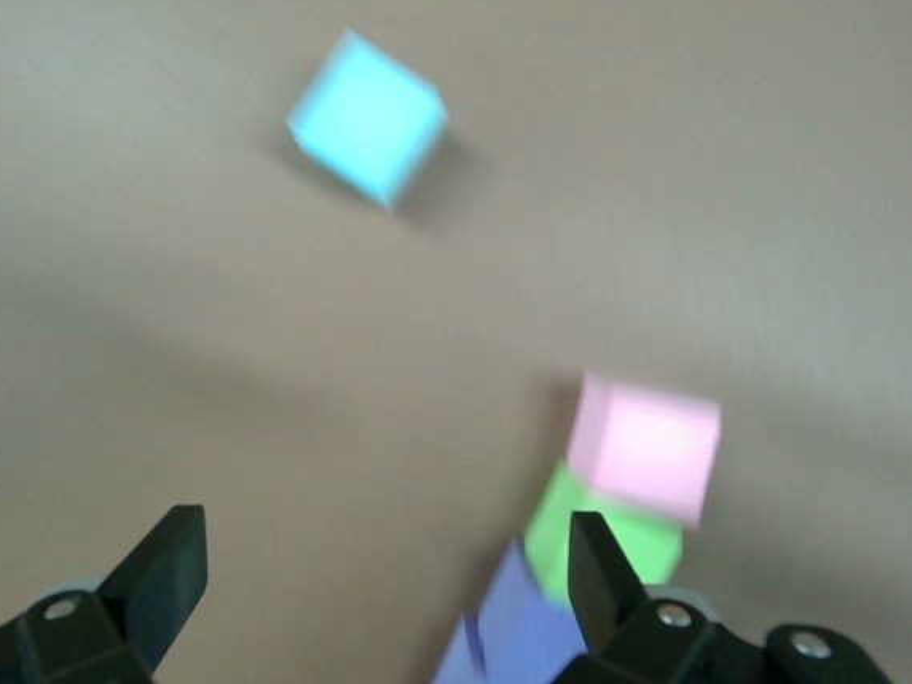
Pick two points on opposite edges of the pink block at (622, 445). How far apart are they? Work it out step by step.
Actual span ≈ 8.0 cm
Edges: (573, 434), (711, 466)
Span in the image = √((711 - 573)² + (466 - 434)²) = 142 px
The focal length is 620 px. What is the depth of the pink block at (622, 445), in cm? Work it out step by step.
Depth = focal length × actual span / span in the image = 620 × 8.0 / 142 = 34.9 cm
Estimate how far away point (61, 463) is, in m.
0.394
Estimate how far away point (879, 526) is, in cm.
41.1
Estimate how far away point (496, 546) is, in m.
0.406
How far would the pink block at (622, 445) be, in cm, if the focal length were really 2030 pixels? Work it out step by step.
Depth = focal length × actual span / span in the image = 2030 × 8.0 / 142 = 114.4 cm
